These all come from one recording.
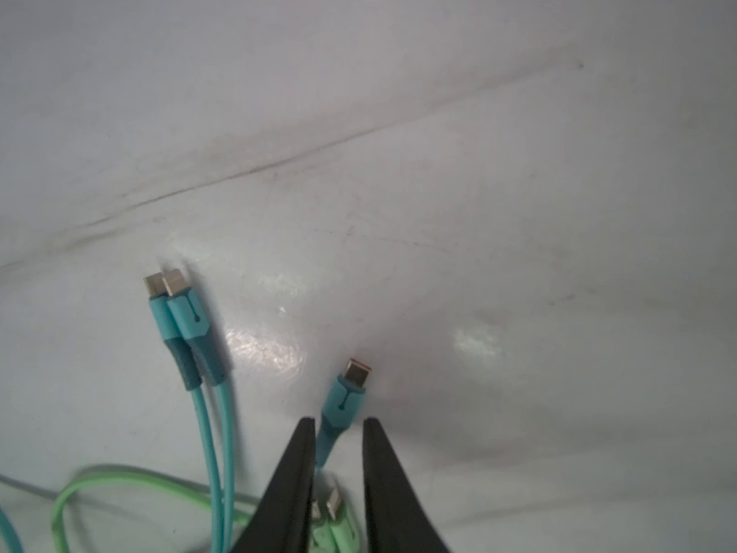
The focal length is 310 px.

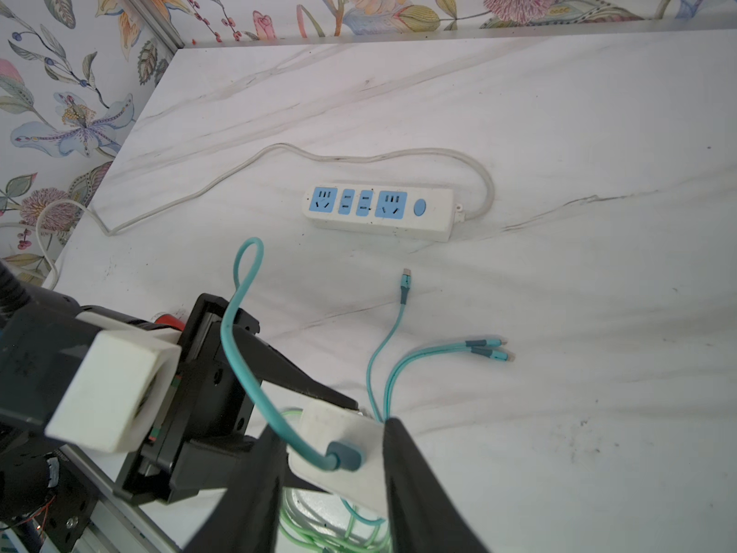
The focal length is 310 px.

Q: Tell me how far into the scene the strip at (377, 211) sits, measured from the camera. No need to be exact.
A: 37 centimetres
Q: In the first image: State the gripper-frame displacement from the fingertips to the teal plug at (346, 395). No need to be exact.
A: 0 centimetres to the right, then 1 centimetre up, then 1 centimetre forward
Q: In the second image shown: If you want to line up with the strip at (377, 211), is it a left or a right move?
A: right
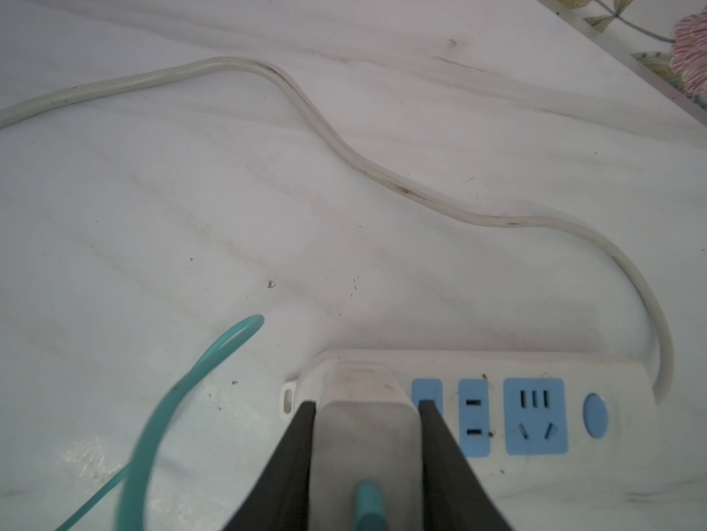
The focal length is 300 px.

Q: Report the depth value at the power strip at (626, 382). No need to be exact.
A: 16 centimetres
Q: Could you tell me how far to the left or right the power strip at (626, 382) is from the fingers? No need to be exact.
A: 14 centimetres to the right
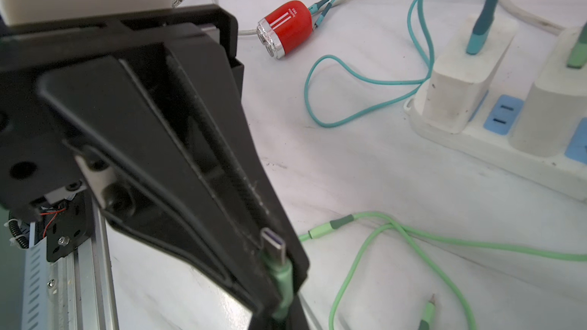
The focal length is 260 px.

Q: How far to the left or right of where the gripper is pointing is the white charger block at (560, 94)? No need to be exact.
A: 15 centimetres to the right
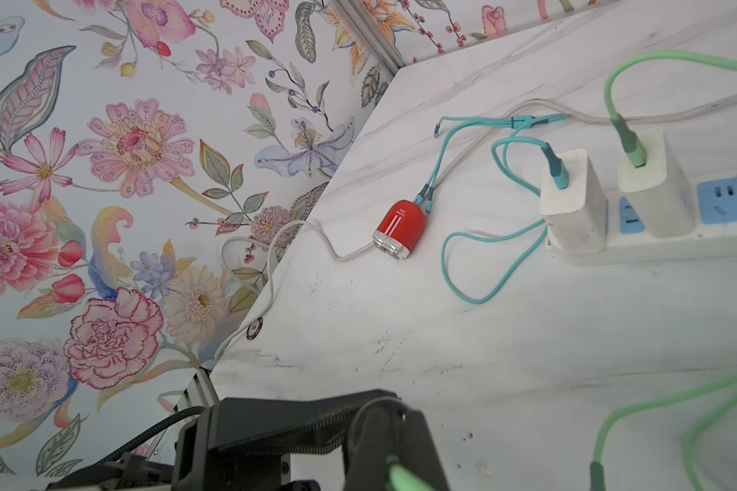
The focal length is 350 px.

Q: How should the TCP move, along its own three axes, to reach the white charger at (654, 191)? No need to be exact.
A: 16 centimetres to the right, then 1 centimetre up, then 15 centimetres forward
